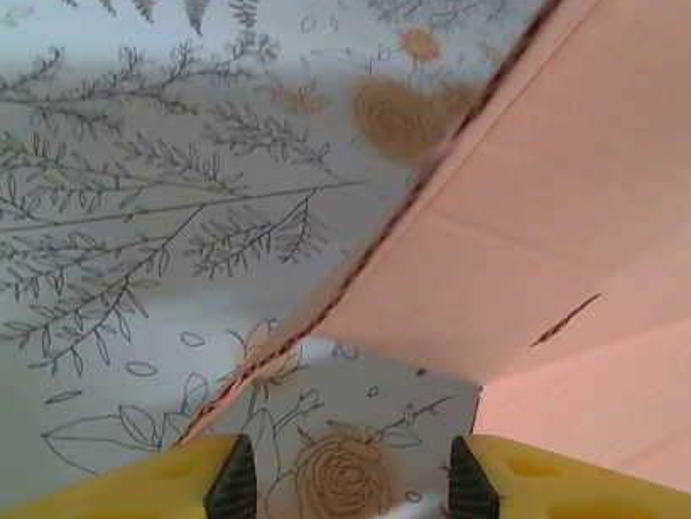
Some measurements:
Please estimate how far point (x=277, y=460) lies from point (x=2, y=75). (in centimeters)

13.9 cm.

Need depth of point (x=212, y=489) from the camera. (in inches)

2.9 in.

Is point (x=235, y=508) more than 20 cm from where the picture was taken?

No.

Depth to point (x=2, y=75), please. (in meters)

0.194 m.

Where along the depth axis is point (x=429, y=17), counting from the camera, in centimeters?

30.9 cm.

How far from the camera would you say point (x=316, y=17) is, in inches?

10.7 in.

